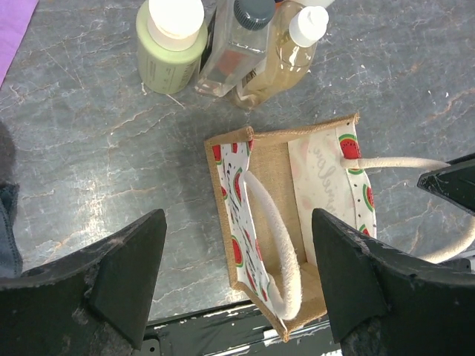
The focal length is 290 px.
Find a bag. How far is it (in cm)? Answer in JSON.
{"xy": [271, 177], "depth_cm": 44.0}
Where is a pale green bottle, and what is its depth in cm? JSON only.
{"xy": [172, 33], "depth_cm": 24.8}
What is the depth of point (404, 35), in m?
0.528
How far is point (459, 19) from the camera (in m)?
0.572
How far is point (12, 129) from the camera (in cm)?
33.9
